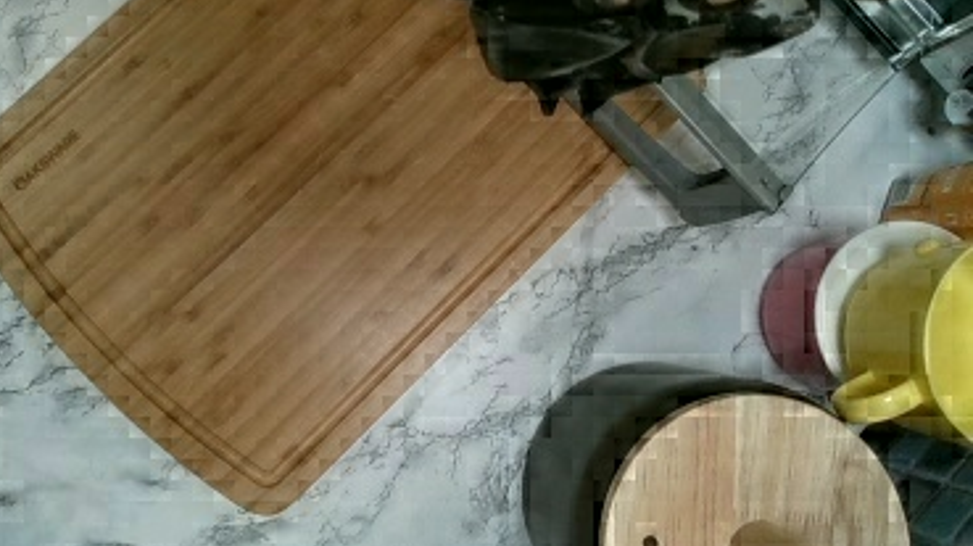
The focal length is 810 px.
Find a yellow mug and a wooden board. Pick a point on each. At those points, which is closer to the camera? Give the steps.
Yellow mug: at (908, 338), depth ≈ 38.2 cm
Wooden board: at (278, 209), depth ≈ 50.5 cm
Comparison: 38.2 < 50.5
Answer: yellow mug
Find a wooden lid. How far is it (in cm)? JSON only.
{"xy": [750, 486], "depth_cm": 37.0}
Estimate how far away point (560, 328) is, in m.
0.53
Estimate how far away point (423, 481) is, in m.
0.51
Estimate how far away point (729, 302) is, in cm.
53.2
